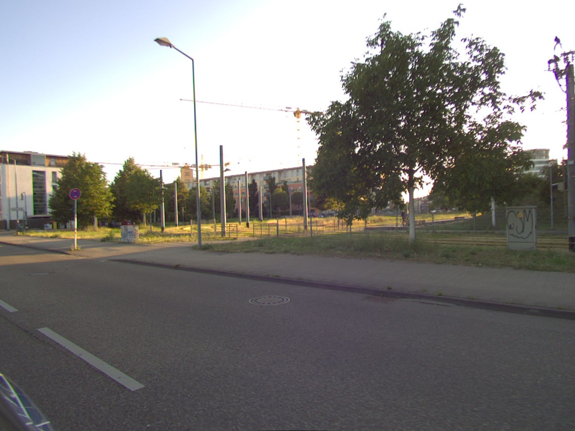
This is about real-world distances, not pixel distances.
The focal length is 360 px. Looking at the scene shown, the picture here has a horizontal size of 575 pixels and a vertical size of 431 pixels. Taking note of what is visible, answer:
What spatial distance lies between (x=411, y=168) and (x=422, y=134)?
1998 millimetres

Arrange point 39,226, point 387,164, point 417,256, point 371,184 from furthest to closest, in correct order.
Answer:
point 39,226 > point 371,184 > point 387,164 > point 417,256

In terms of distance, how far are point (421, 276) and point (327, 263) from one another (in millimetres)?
3054

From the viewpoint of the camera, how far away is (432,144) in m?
12.2

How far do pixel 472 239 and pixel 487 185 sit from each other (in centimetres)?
823

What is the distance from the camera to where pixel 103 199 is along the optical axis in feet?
146

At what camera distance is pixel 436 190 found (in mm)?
12547

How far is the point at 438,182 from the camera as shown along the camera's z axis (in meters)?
13.1

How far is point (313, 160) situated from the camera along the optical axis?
130 feet

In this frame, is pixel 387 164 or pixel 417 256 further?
pixel 387 164

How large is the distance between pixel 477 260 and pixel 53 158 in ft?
286

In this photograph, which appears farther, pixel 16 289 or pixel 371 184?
pixel 371 184

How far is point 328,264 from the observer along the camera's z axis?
10.3 m

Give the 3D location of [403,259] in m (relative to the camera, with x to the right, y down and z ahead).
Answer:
(3.42, 1.26, 10.48)

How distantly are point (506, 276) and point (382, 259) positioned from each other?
3615mm

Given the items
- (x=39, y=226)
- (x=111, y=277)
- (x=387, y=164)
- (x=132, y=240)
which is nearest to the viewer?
(x=111, y=277)

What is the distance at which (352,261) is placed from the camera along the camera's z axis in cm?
1069

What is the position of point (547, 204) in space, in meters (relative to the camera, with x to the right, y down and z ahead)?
(18.19, -0.76, 24.47)

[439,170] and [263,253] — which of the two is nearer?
[439,170]

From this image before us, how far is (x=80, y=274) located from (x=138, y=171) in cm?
4491

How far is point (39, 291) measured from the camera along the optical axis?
826 centimetres

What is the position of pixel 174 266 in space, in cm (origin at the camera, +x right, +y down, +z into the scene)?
(-352, 155, 1135)

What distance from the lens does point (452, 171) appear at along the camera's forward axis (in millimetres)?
11239
